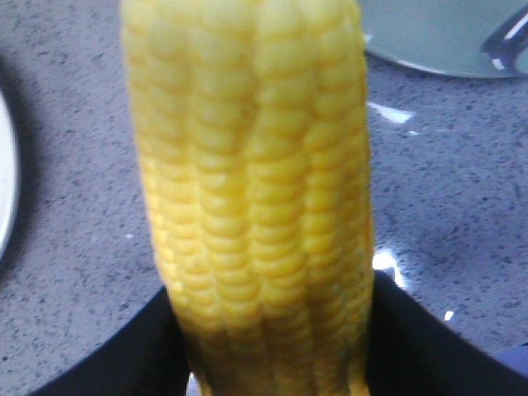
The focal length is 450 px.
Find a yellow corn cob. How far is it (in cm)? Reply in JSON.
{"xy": [246, 78], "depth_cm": 7.0}
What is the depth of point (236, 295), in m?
0.086
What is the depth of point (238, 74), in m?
0.070
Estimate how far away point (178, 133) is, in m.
0.075
